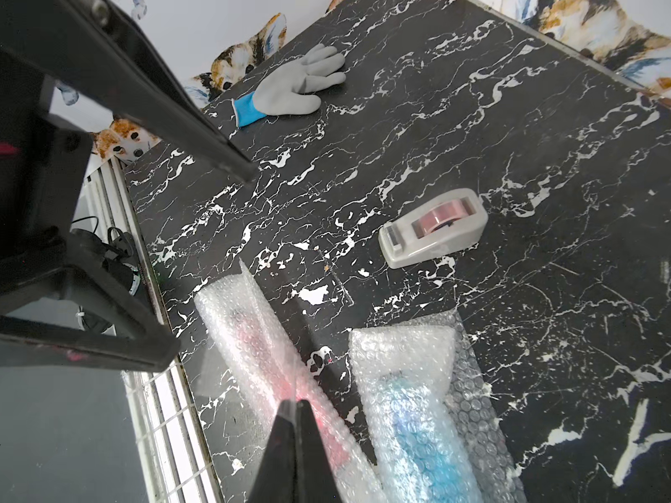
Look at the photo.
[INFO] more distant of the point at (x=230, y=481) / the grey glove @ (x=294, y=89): the grey glove @ (x=294, y=89)
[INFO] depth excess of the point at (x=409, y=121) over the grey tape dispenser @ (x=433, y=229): 11.9 cm
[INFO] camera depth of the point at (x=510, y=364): 33.6 cm
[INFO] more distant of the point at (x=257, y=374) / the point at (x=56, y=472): the point at (x=56, y=472)
